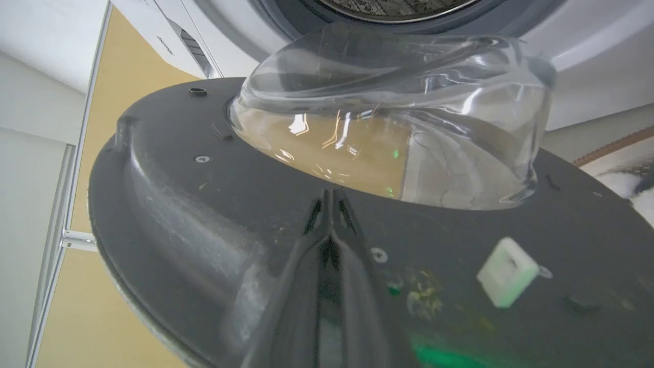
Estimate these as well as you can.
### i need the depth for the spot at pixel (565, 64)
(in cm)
30.2 centimetres

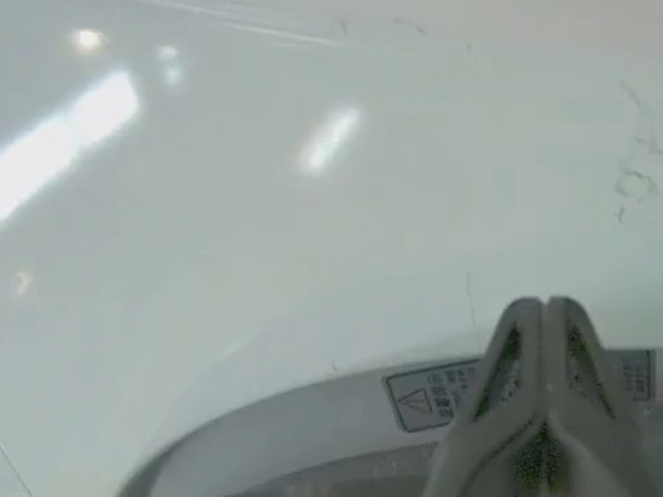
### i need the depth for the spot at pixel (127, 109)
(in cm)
14.7 centimetres

